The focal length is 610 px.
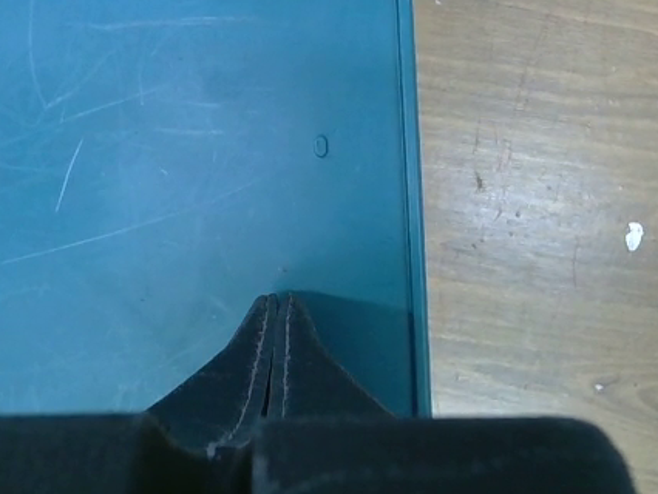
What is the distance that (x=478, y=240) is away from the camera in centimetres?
30.3

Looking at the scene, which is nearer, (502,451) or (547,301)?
(502,451)

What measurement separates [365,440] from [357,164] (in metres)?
0.119

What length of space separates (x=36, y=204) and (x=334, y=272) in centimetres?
8.3

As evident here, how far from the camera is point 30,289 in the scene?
162 mm

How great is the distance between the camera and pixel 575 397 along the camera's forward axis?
0.306 metres

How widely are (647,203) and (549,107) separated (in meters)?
0.065

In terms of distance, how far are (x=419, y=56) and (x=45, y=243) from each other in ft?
0.668

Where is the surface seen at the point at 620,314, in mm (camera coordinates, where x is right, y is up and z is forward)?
(141, -32, 299)

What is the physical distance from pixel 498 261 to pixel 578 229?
4.1 centimetres

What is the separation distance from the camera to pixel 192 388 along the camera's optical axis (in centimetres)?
9.0

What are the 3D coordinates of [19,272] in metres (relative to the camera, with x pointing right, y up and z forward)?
(-0.085, -0.007, 0.162)

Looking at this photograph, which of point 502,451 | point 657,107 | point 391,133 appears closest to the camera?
point 502,451

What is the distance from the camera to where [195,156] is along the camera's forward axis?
0.154 m

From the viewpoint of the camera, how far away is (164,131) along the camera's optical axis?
0.507 feet

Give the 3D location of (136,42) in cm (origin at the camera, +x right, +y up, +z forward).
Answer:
(-5.0, 5.3, 15.3)

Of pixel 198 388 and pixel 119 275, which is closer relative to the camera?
pixel 198 388

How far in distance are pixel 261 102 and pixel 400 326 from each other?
6.5cm

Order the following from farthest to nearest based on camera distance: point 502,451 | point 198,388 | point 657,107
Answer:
point 657,107
point 198,388
point 502,451

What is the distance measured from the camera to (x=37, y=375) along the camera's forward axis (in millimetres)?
164

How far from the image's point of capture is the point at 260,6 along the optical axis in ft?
0.487

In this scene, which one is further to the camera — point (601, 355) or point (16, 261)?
point (601, 355)

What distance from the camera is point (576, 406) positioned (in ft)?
1.005
